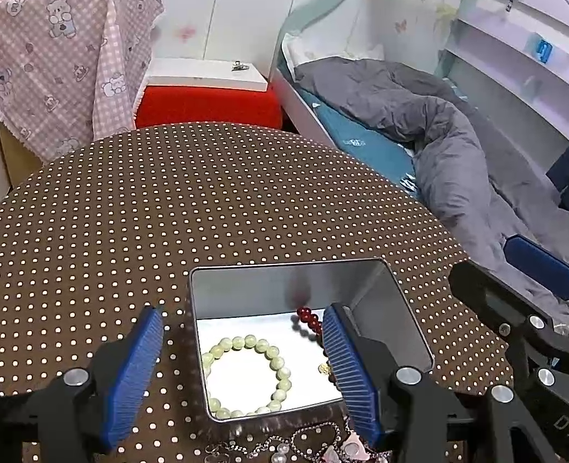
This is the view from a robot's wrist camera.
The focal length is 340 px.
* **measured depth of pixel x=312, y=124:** 132.1 cm
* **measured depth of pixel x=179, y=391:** 20.0 cm
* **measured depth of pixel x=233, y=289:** 22.0 cm
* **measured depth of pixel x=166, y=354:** 21.5 cm
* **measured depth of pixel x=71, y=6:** 64.3 cm
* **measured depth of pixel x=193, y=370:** 21.2 cm
